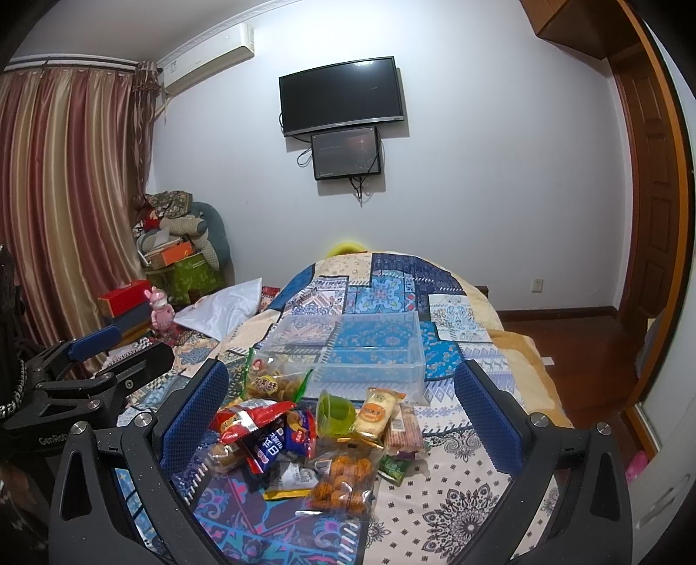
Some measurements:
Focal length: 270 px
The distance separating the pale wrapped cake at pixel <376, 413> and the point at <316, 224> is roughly 1.50 metres.
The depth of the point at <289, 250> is 1.78 metres.
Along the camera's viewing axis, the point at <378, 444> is 0.25 metres out.
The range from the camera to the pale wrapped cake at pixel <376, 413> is 0.28 metres.
